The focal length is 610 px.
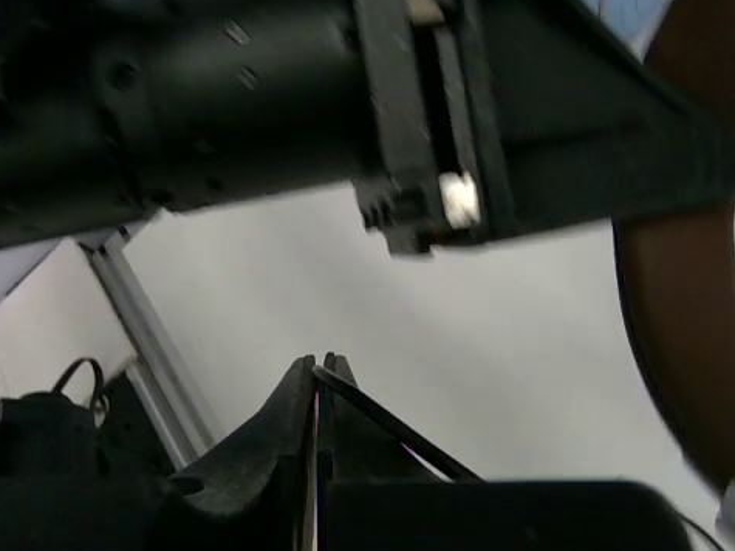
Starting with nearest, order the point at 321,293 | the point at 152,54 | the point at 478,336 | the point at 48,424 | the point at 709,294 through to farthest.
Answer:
the point at 152,54 < the point at 709,294 < the point at 48,424 < the point at 478,336 < the point at 321,293

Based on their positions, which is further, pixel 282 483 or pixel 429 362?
pixel 429 362

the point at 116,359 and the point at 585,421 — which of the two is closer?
the point at 585,421

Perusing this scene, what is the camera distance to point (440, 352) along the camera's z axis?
0.414 metres

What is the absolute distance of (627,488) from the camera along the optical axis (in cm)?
3.4

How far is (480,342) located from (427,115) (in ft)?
0.952

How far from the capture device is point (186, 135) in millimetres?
133

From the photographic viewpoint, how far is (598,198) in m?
0.152

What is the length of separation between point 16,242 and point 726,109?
18.1 centimetres

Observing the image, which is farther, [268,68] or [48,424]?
[48,424]

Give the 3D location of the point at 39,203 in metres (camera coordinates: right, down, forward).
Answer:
(-0.074, -0.016, 0.136)

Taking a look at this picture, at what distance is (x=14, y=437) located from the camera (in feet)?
1.118

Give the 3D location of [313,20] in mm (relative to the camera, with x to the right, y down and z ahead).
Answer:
(-12, -55, 133)

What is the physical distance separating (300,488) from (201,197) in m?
0.092

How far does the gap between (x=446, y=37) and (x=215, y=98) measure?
0.167 ft

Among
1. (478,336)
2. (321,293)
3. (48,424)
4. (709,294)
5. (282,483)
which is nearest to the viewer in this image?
(282,483)

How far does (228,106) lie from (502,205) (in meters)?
0.064

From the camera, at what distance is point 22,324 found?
59.0cm

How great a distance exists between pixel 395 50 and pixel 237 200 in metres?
0.054

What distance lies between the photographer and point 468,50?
13.3 cm

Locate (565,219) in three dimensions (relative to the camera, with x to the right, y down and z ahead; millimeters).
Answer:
(48, -14, 150)

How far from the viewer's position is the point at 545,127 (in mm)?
148

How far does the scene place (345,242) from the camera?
478mm
